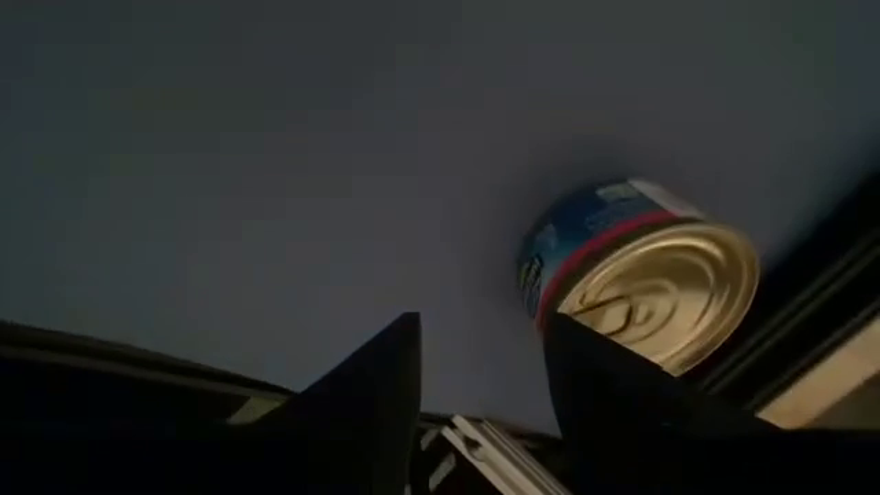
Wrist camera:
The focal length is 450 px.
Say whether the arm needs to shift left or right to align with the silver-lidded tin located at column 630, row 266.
Right
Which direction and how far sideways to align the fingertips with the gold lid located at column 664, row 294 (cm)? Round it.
Right: 7 centimetres
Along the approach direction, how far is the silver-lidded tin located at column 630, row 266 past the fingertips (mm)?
Approx. 41 millimetres
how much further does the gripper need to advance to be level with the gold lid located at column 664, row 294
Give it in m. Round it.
Approx. 0.05 metres
